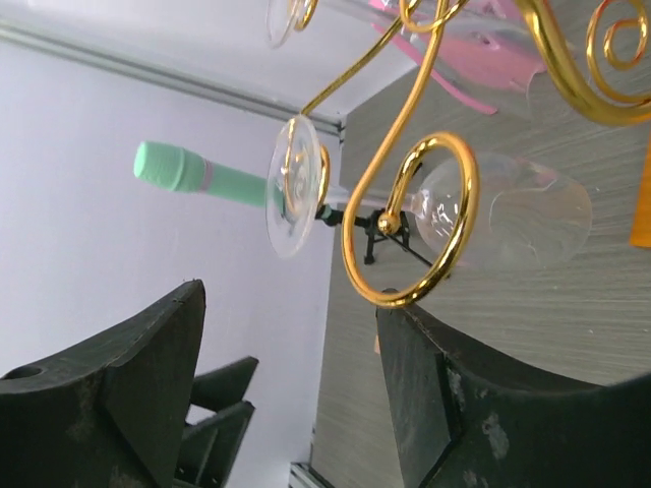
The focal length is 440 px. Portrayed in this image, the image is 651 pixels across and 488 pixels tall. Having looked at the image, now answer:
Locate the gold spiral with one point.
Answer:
(413, 219)

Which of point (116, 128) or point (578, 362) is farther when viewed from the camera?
point (116, 128)

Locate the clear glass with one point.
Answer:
[505, 208]

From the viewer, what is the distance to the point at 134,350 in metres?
0.09

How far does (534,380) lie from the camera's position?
0.07 meters

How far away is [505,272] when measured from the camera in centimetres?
50.6

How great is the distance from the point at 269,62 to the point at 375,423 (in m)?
0.63

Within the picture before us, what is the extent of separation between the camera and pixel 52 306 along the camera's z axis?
714 millimetres

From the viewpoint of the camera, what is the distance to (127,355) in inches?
3.28

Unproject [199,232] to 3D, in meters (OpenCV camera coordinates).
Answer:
(-0.245, -0.023, 0.841)

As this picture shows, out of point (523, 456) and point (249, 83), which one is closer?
point (523, 456)

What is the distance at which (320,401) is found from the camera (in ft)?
2.71

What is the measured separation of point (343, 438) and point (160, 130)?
25.62 inches

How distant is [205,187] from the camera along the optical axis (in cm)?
44.0

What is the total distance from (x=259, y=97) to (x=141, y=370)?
875 millimetres

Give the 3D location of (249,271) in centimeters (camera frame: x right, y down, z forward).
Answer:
(-15.5, 5.6, 88.1)

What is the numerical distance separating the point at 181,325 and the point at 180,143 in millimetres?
791

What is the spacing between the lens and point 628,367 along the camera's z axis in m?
0.38

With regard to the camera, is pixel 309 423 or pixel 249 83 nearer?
pixel 249 83
